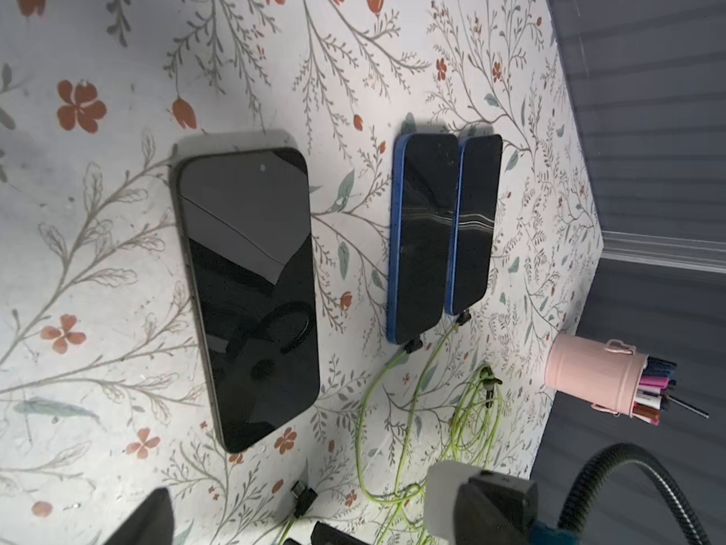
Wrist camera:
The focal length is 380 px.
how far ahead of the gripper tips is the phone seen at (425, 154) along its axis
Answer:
Looks like 220 millimeters.
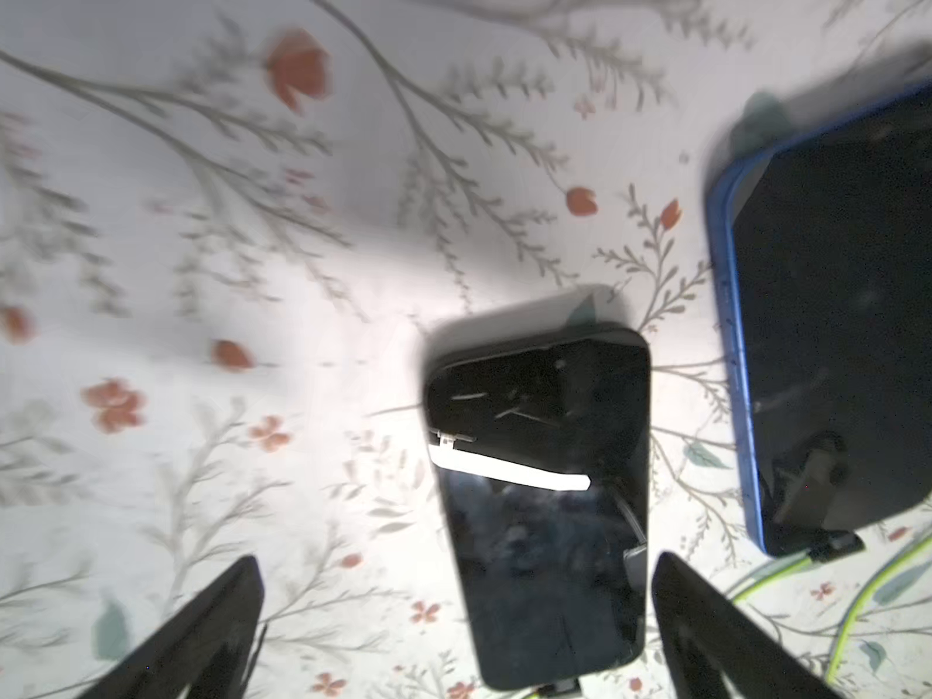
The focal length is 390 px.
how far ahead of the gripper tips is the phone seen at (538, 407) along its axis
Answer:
Looks like 41 millimeters.
